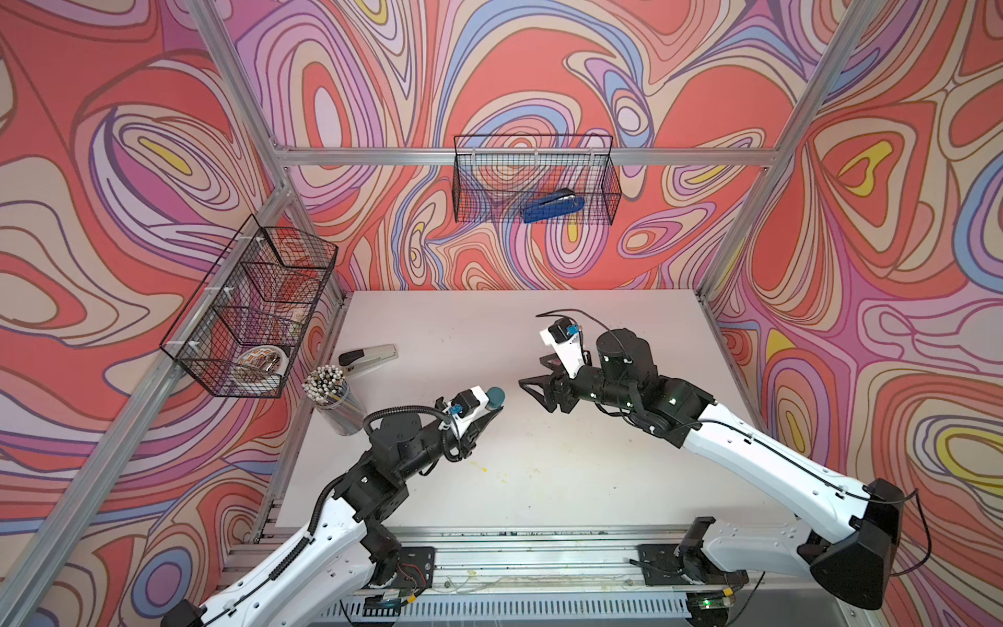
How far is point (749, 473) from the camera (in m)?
0.466
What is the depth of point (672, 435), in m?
0.509
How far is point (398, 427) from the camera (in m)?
0.543
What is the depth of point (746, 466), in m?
0.459
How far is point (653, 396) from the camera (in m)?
0.542
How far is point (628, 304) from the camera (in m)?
1.223
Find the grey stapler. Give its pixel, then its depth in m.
(376, 356), 1.049 m
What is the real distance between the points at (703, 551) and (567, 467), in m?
0.314
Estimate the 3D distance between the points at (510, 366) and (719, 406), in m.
0.496
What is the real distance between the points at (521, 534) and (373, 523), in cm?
38.7
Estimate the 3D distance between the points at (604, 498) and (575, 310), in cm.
52.4
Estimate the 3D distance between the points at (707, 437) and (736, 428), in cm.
3.7
